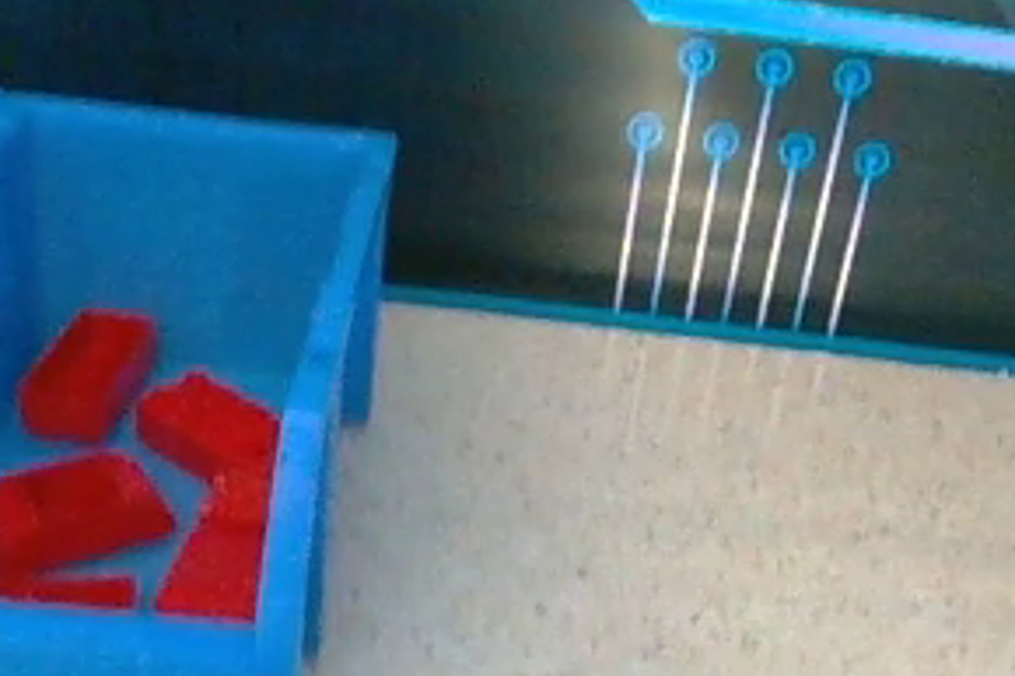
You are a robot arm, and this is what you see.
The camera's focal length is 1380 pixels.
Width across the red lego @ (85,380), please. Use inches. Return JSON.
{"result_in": 1.5}

